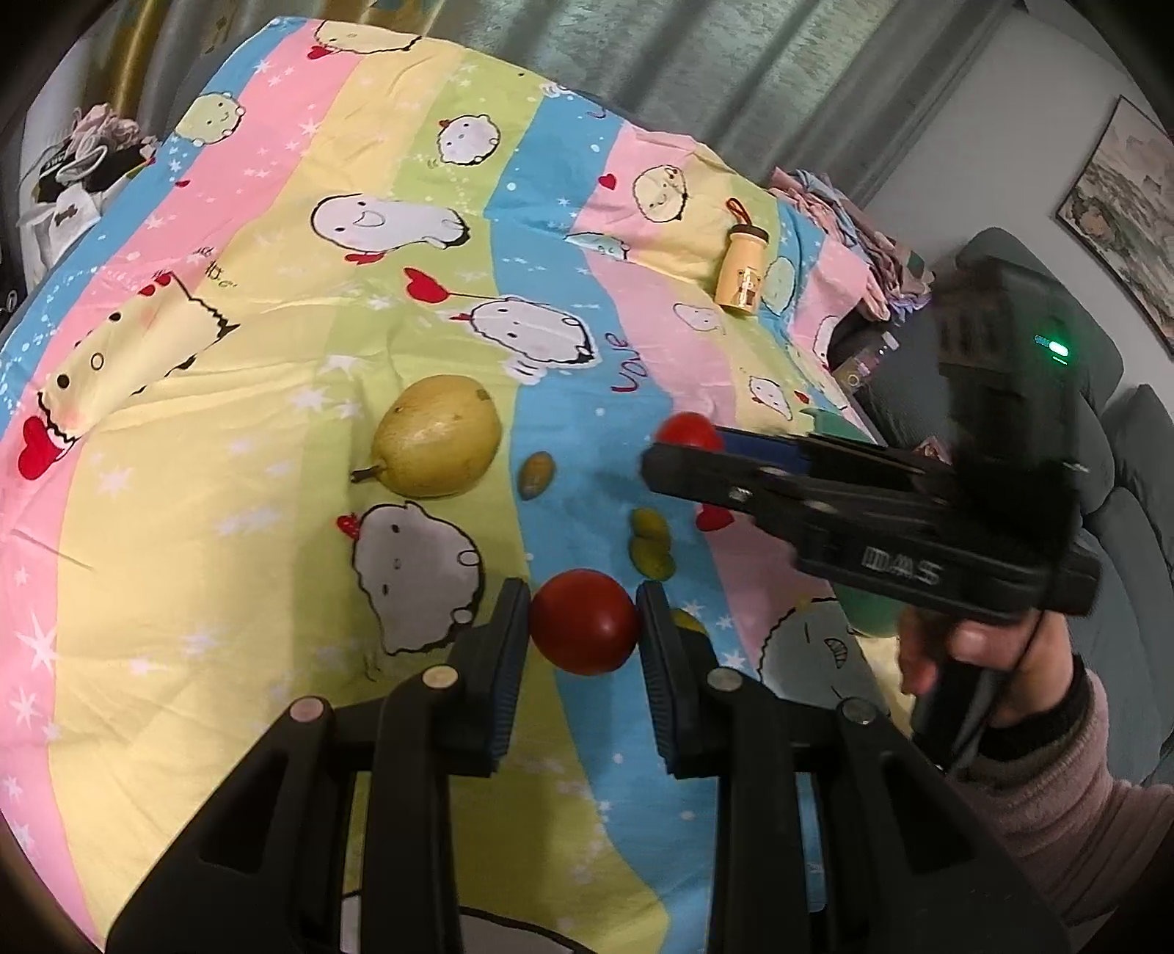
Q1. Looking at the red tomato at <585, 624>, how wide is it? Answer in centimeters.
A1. 2.9 cm

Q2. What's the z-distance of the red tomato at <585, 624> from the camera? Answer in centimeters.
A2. 10.6 cm

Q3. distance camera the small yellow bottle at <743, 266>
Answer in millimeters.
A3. 590 mm

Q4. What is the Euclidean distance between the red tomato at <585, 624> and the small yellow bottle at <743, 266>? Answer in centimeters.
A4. 64.2 cm

